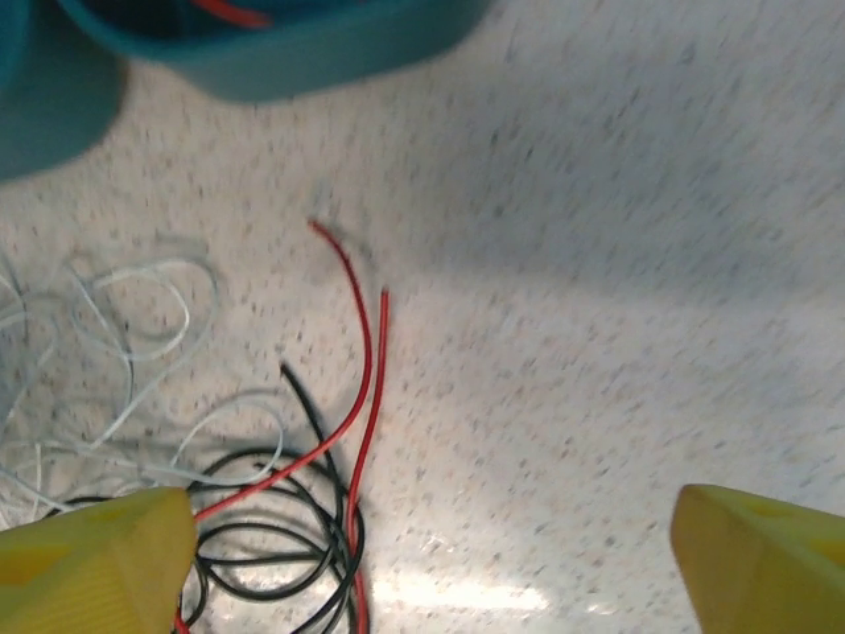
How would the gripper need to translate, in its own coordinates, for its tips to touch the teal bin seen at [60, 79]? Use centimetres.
left by 14 / up by 7 / forward by 14

